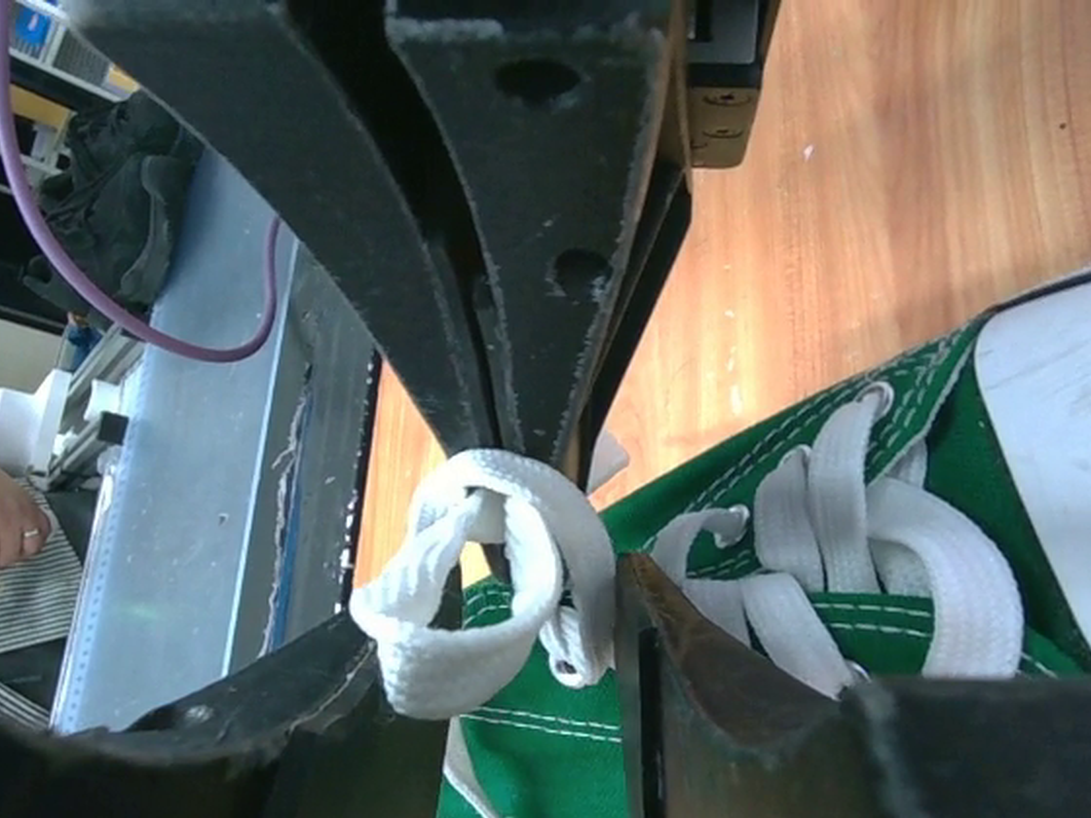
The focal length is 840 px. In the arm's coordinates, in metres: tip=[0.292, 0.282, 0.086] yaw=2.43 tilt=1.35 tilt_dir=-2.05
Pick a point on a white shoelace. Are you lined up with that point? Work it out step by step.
White shoelace: pixel (854, 536)
Spot straight below the gripper: (783, 621)
Gap right in the image ~ 0.048 m
Gap up in the image ~ 0.000 m
Image right, in the arm's axes = (cos(yaw), sin(yaw)) = (cos(2.43), sin(2.43)) = (-0.757, 0.653)
Image up, in the arm's axes = (-sin(yaw), cos(yaw)) = (-0.653, -0.757)
Move = gap right * image right + gap up * image up = 0.048 * (-0.757, 0.653) + 0.000 * (-0.653, -0.757) = (-0.036, 0.031) m
Goal = tip + move = (0.292, 0.282) + (-0.036, 0.031) = (0.256, 0.313) m
Distance to move = sqrt((-0.036)**2 + 0.031**2) = 0.048 m
Lined up (within 0.02 m)? 0.048 >= 0.02, so no
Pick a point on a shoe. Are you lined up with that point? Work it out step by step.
Shoe: pixel (1090, 495)
Spot straight below the gripper: (783, 621)
Gap right in the image ~ 0.081 m
Gap up in the image ~ -0.001 m
Image right, in the arm's axes = (cos(yaw), sin(yaw)) = (cos(2.43), sin(2.43)) = (-0.757, 0.653)
Image up, in the arm's axes = (-sin(yaw), cos(yaw)) = (-0.653, -0.757)
Move = gap right * image right + gap up * image up = 0.081 * (-0.757, 0.653) + (-0.001) * (-0.653, -0.757) = (-0.061, 0.054) m
Goal = tip + move = (0.292, 0.282) + (-0.061, 0.054) = (0.231, 0.336) m
Distance to move = sqrt((-0.061)**2 + 0.054**2) = 0.081 m
Lined up (within 0.02 m)? 0.081 >= 0.02, so no
